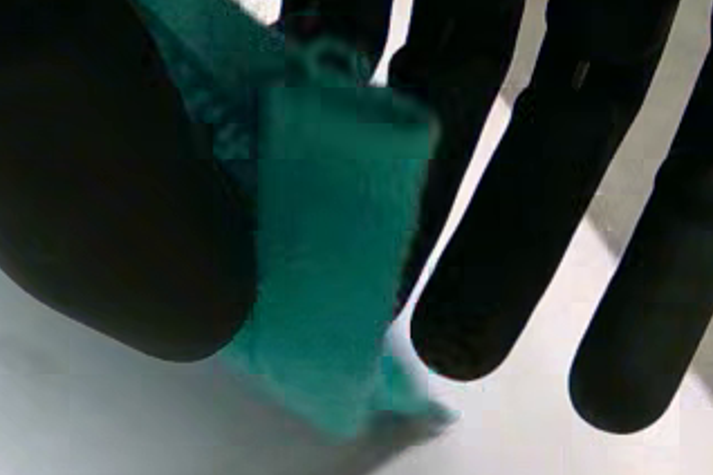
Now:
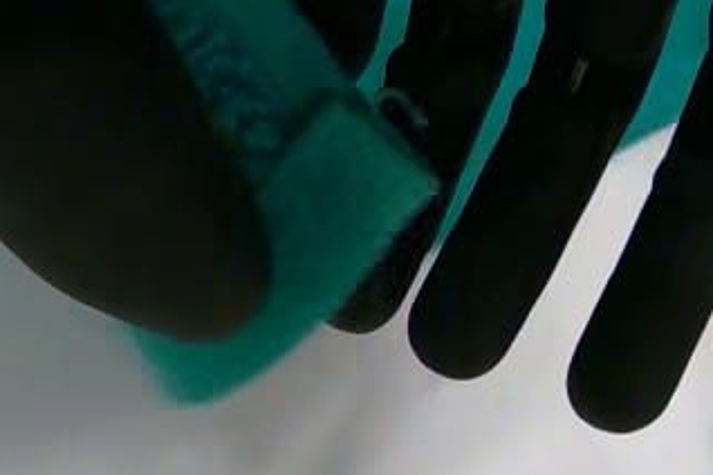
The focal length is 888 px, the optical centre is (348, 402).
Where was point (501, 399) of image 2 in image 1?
out of view
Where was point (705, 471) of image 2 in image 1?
out of view
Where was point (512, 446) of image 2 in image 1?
out of view
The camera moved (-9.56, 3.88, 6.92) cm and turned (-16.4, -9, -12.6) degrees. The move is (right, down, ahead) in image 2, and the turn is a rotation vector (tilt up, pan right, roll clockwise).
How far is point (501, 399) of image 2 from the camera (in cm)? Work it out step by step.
In image 1: out of view, so can't triangulate
Depth by eye ~ 25.5 cm
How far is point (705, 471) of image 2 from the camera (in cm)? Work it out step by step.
In image 1: out of view, so can't triangulate
Depth by eye ~ 29.7 cm
